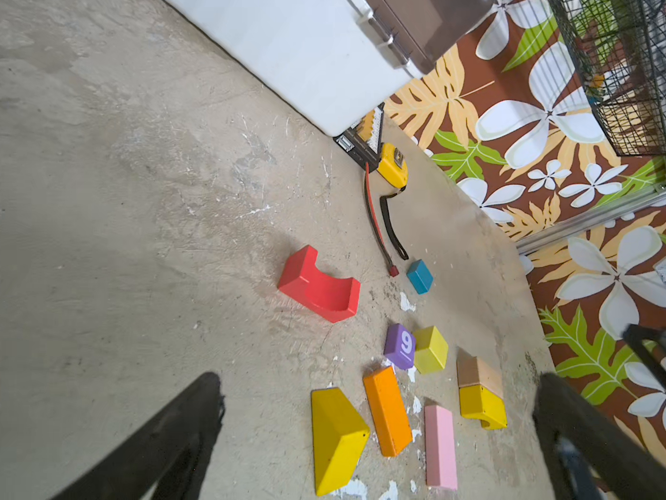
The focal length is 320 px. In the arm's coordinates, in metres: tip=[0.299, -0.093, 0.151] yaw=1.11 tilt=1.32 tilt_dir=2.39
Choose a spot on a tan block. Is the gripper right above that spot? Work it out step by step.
Tan block: at (473, 372)
Where the gripper would land: (167, 449)
Offset right in the image ~ 0.305 m
Offset up in the image ~ 0.096 m
Image right, in the arm's axes = (cos(yaw), sin(yaw)) = (cos(1.11), sin(1.11)) = (0.445, 0.896)
Image up, in the arm's axes = (-sin(yaw), cos(yaw)) = (-0.896, 0.445)
Move = offset right * image right + offset up * image up = 0.305 * (0.445, 0.896) + 0.096 * (-0.896, 0.445) = (0.050, 0.316) m
Target = tip + move = (0.299, -0.093) + (0.050, 0.316) = (0.349, 0.223) m
Distance to move = sqrt(0.050**2 + 0.316**2) = 0.320 m
Lined up (within 0.02 m)? 0.320 >= 0.02, so no
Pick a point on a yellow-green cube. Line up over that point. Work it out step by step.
Yellow-green cube: at (432, 349)
Where the gripper would land: (167, 449)
Offset right in the image ~ 0.207 m
Offset up in the image ~ 0.094 m
Image right, in the arm's axes = (cos(yaw), sin(yaw)) = (cos(1.11), sin(1.11)) = (0.445, 0.896)
Image up, in the arm's axes = (-sin(yaw), cos(yaw)) = (-0.896, 0.445)
Move = offset right * image right + offset up * image up = 0.207 * (0.445, 0.896) + 0.094 * (-0.896, 0.445) = (0.008, 0.227) m
Target = tip + move = (0.299, -0.093) + (0.008, 0.227) = (0.307, 0.134) m
Distance to move = sqrt(0.008**2 + 0.227**2) = 0.227 m
Lined up before moving (within 0.02 m)? 0.227 >= 0.02, so no
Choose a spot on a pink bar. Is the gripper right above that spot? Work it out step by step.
Pink bar: at (438, 418)
Where the gripper would land: (167, 449)
Offset right in the image ~ 0.234 m
Offset up in the image ~ 0.042 m
Image right, in the arm's axes = (cos(yaw), sin(yaw)) = (cos(1.11), sin(1.11)) = (0.445, 0.896)
Image up, in the arm's axes = (-sin(yaw), cos(yaw)) = (-0.896, 0.445)
Move = offset right * image right + offset up * image up = 0.234 * (0.445, 0.896) + 0.042 * (-0.896, 0.445) = (0.066, 0.228) m
Target = tip + move = (0.299, -0.093) + (0.066, 0.228) = (0.365, 0.135) m
Distance to move = sqrt(0.066**2 + 0.228**2) = 0.237 m
Lined up (within 0.02 m)? 0.237 >= 0.02, so no
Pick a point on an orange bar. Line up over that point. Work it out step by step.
Orange bar: at (382, 388)
Where the gripper would land: (167, 449)
Offset right in the image ~ 0.149 m
Offset up in the image ~ 0.051 m
Image right, in the arm's axes = (cos(yaw), sin(yaw)) = (cos(1.11), sin(1.11)) = (0.445, 0.896)
Image up, in the arm's axes = (-sin(yaw), cos(yaw)) = (-0.896, 0.445)
Move = offset right * image right + offset up * image up = 0.149 * (0.445, 0.896) + 0.051 * (-0.896, 0.445) = (0.021, 0.156) m
Target = tip + move = (0.299, -0.093) + (0.021, 0.156) = (0.320, 0.063) m
Distance to move = sqrt(0.021**2 + 0.156**2) = 0.157 m
Lined up before moving (within 0.02 m)? 0.157 >= 0.02, so no
